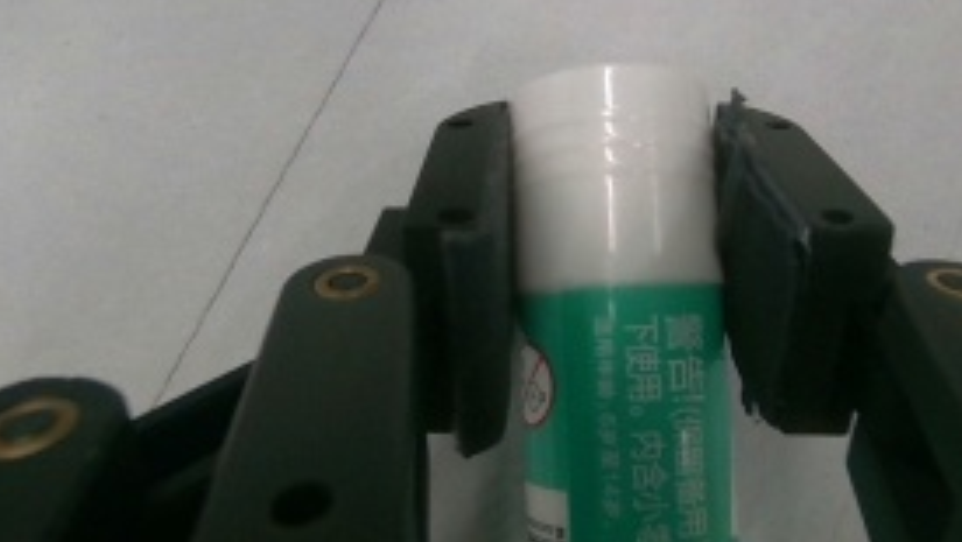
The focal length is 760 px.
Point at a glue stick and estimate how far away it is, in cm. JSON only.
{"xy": [627, 494], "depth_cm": 7.7}
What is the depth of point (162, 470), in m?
0.067
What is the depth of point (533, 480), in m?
0.083
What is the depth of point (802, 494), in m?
0.105
